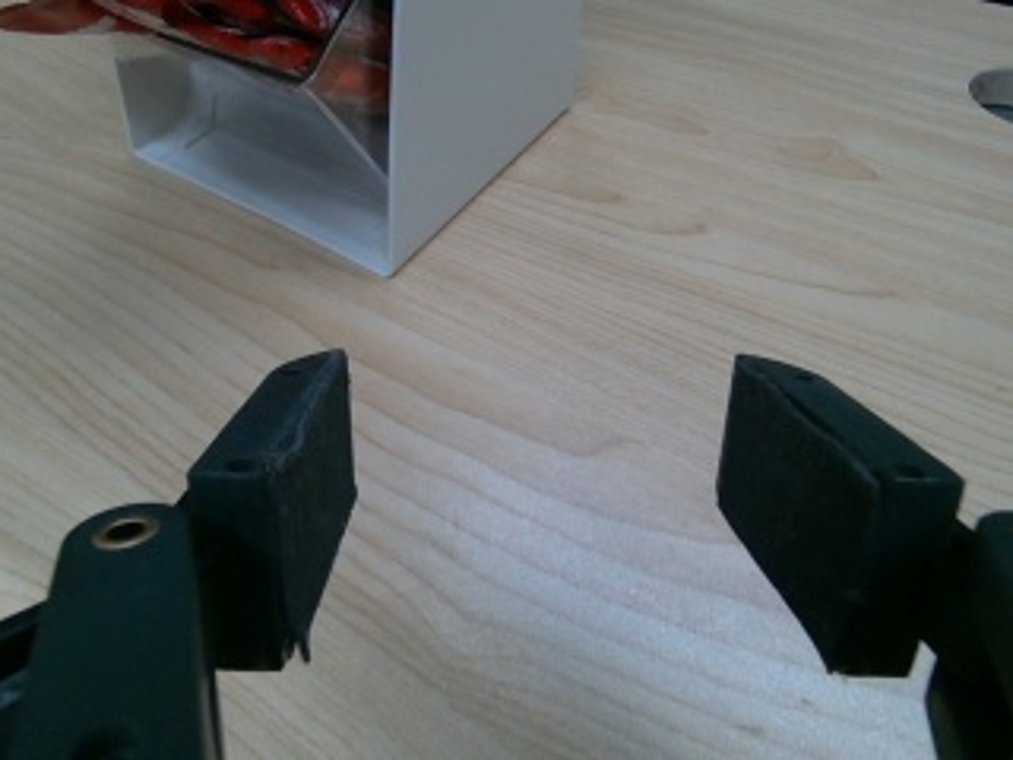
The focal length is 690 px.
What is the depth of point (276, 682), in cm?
15.7
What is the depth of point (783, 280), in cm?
23.0
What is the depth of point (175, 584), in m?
0.061
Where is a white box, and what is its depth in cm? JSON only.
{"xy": [324, 169], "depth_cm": 27.0}
